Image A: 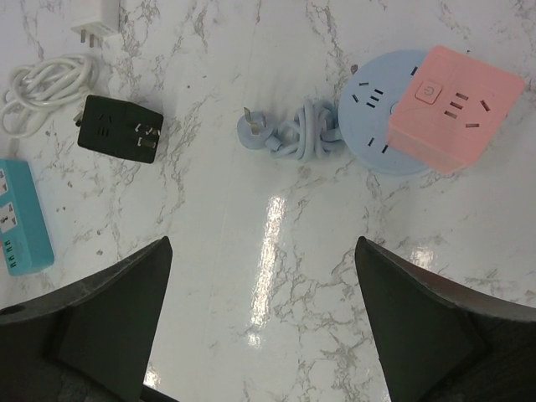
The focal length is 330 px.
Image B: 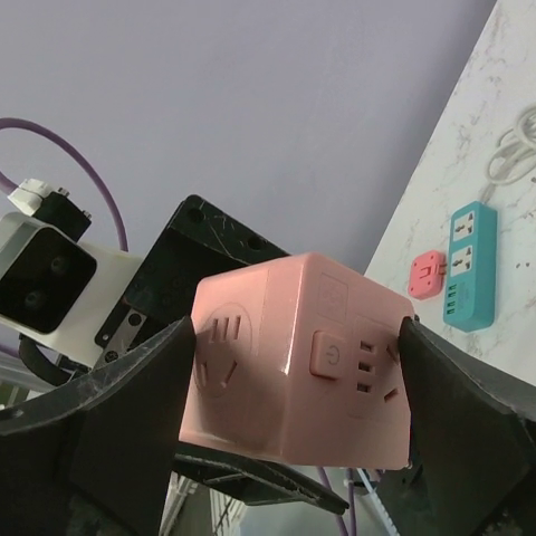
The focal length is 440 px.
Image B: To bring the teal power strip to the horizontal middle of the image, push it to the left.
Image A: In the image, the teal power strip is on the left.
